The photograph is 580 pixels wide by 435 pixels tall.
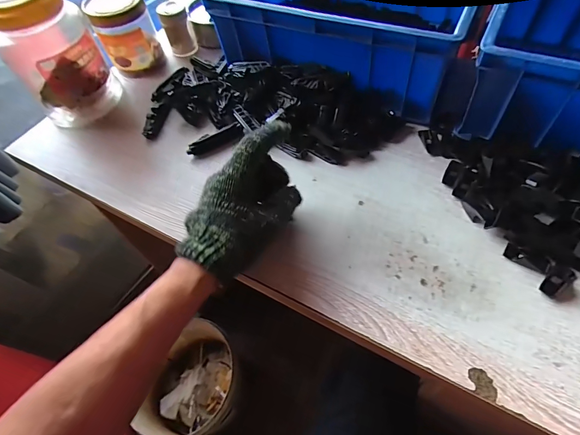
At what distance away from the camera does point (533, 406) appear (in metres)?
0.287

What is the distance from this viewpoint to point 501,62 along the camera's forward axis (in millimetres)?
351

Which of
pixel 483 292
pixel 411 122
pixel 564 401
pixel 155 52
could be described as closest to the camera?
pixel 564 401

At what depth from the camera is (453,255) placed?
1.202 feet

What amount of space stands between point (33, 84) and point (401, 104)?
0.517 m

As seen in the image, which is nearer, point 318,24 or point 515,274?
point 515,274

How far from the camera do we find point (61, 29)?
50.6 cm

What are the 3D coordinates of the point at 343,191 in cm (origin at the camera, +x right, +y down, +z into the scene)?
(6.5, -3.2, 42.2)

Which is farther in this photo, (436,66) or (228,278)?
(436,66)

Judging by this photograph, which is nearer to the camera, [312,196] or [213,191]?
[213,191]

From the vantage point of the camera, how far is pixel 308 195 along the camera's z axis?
418 millimetres

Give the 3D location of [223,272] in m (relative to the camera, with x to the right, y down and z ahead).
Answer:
(-0.058, 0.049, 0.317)

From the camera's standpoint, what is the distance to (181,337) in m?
0.911

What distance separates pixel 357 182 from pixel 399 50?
0.158m

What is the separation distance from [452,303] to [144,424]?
2.767ft

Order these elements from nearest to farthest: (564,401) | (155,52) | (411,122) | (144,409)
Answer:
1. (564,401)
2. (411,122)
3. (155,52)
4. (144,409)

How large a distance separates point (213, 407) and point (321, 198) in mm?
766

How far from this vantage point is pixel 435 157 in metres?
0.436

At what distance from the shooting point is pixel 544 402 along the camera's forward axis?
0.944 ft

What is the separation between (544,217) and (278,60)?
1.250 feet

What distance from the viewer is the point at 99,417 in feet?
0.942

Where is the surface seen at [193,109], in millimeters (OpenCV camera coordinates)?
(-141, -158, 516)

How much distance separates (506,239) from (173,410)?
33.97 inches
